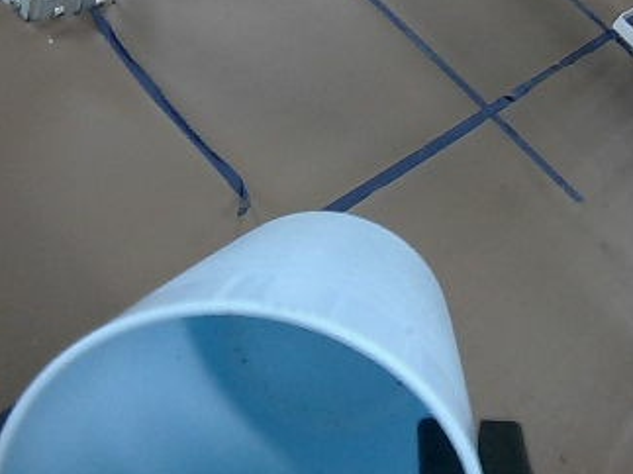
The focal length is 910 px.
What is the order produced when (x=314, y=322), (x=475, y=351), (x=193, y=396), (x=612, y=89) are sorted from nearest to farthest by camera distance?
(x=314, y=322)
(x=193, y=396)
(x=475, y=351)
(x=612, y=89)

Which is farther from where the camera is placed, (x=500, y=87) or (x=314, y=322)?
(x=500, y=87)

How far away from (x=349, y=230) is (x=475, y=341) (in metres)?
0.404

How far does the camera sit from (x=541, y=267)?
651mm

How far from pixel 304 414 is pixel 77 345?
0.080 meters

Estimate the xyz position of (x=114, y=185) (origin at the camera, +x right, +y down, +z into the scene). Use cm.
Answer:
(-11.9, -3.2, 55.5)

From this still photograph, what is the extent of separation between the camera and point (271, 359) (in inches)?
8.62

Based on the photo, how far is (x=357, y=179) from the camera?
0.632m

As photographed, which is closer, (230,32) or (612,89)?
(230,32)

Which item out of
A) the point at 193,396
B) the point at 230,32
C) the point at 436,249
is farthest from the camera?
the point at 230,32

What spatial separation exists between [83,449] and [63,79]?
0.453m

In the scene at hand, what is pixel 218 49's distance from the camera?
655 mm

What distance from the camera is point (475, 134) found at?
710 millimetres

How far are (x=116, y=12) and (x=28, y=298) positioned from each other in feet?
0.775

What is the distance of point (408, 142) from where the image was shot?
0.676 m

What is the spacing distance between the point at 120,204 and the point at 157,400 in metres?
0.371

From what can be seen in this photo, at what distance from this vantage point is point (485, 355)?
58.4cm

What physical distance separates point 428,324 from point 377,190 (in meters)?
0.470

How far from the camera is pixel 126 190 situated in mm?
556

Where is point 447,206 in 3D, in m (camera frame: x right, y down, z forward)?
(0.094, -0.022, 0.651)

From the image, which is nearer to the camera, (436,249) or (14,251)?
(14,251)

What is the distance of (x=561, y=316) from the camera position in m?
0.629

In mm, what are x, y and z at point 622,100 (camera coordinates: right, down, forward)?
(285, -126, 821)
